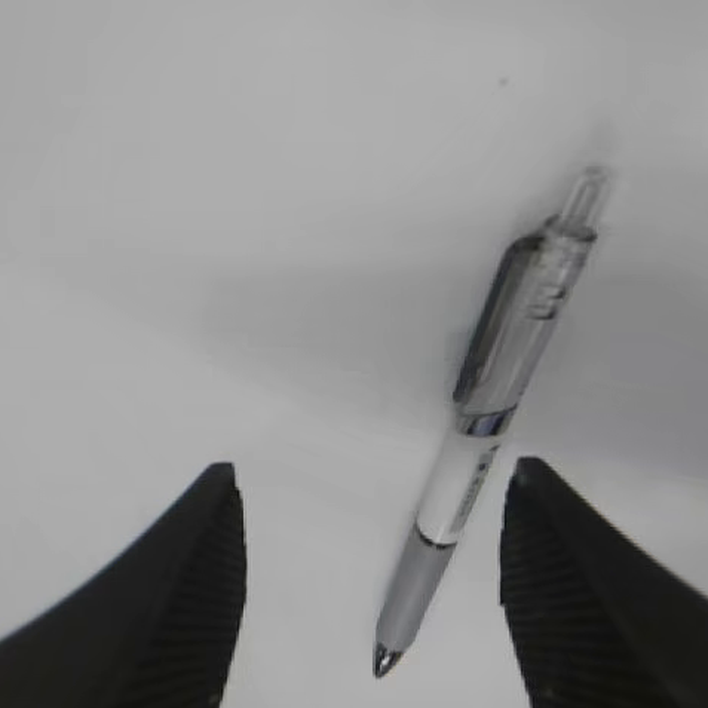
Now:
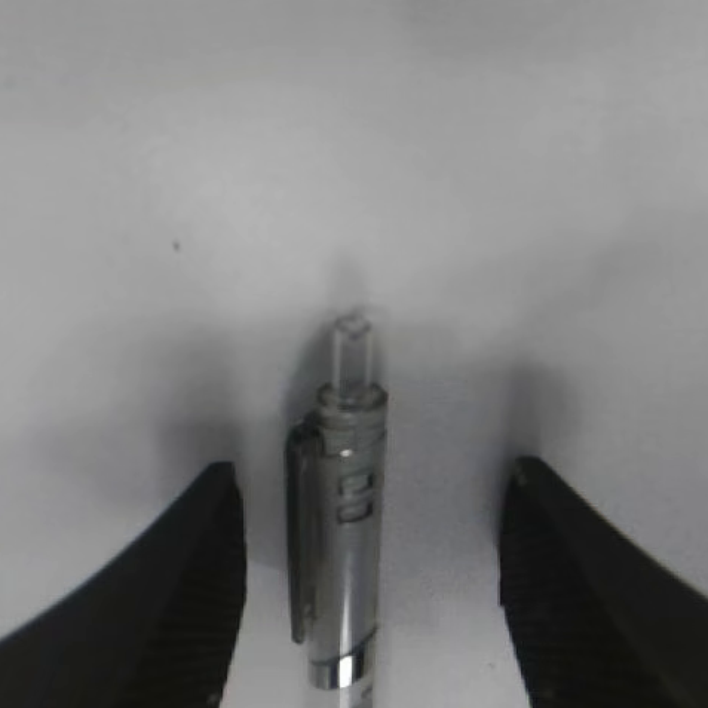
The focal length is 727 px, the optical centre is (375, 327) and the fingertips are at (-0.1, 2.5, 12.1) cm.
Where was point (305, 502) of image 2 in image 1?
[505, 293]
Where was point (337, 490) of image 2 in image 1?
[535, 292]
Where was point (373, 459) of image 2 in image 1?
[568, 278]
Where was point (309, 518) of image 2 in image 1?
[505, 307]
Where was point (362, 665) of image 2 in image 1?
[499, 427]
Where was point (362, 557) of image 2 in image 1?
[532, 347]
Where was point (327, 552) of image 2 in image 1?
[508, 337]
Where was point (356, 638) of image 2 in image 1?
[503, 406]
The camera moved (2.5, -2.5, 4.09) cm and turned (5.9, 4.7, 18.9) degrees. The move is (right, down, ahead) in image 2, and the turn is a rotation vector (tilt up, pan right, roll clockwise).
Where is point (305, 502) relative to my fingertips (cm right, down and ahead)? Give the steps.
In image 1: (505, 293)
Lens distortion: small
Without the rotation = (505, 293) rotated by (-5.9, -4.7, -18.9) degrees = (439, 336)
Parallax in y = 336 − 502 = -166 px
Pixels from centre = 336 − 327 = 9 px
Depth = (focal length × move down − pixels from centre × move ahead) / parallax = (727 × (-2.5) − 9 × 4.09) / (-166) = (-1817.5 − 36.81) / (-166) = -1854.31 / (-166) = 11.2 cm
Right of the camera = (x − centre x) × depth / focal length = (305 − 375) × 11.2 / 727 = -1.1 cm
Down from the camera = (y − centre y) × depth / focal length = (502 − 327) × 11.2 / 727 = 2.7 cm
Offset = (right, down, depth) − fingertips = (-1.1, 2.7, 11.2) − (-0.1, 2.5, 12.1) = (-1.0, 0.2, -0.9) cm
If I closed now, would that point be between the fingertips? yes
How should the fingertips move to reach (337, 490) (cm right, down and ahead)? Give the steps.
In image 1: (535, 292)
Lens distortion: small
Without the rotation = (535, 292) rotated by (-5.9, -4.7, -18.9) degrees = (467, 326)
Parallax in y = 326 − 490 = -164 px
Pixels from centre = 326 − 327 = -1 px
Depth = (focal length × move down − pixels from centre × move ahead) / parallax = (727 × (-2.5) − (-1) × 4.09) / (-164) = (-1817.5 − (-4.09)) / (-164) = -1813.41 / (-164) = 11.1 cm
Right of the camera = (x − centre x) × depth / focal length = (337 − 375) × 11.1 / 727 = -0.6 cm
Down from the camera = (y − centre y) × depth / focal length = (490 − 327) × 11.1 / 727 = 2.5 cm
Offset = (right, down, depth) − fingertips = (-0.6, 2.5, 11.1) − (-0.1, 2.5, 12.1) = (-0.5, 0.0, -1.0) cm
If I closed now, would that point be between the fingertips? yes
